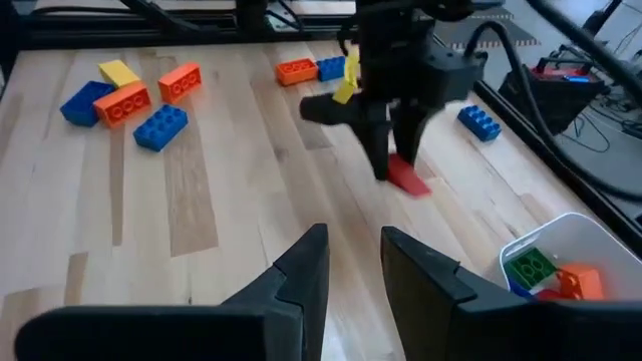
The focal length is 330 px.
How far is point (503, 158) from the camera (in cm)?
49.5
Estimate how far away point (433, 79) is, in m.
0.267
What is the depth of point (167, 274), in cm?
31.0
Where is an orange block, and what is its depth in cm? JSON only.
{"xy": [179, 81], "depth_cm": 46.5}
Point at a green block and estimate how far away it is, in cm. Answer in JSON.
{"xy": [529, 267], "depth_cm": 34.3}
